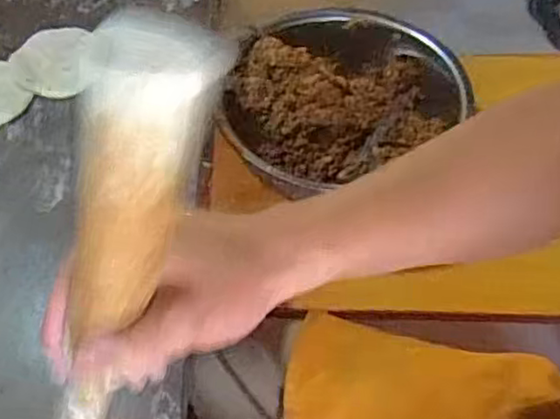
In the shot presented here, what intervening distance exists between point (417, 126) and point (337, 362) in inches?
12.82

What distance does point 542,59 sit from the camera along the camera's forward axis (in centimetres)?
97.9

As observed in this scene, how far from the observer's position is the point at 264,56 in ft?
2.549

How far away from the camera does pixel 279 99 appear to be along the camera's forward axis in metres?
0.751

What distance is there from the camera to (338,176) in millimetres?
748

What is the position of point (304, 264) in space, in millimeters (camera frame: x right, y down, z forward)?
(11, 27, 331)

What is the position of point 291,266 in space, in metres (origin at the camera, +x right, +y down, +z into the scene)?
(0.004, 0.027, 0.326)

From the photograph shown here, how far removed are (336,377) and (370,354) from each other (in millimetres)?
37

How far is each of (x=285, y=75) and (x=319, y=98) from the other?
0.053 meters

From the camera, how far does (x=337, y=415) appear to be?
1.913 feet

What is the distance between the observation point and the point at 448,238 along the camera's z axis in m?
0.373

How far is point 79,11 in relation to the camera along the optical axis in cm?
71.9

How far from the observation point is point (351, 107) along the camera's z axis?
2.485 ft

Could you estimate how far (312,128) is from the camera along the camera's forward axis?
2.455 feet

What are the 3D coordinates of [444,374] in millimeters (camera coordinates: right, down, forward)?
(136, 139, 591)

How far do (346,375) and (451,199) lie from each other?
0.263 metres

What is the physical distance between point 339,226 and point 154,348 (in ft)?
0.393
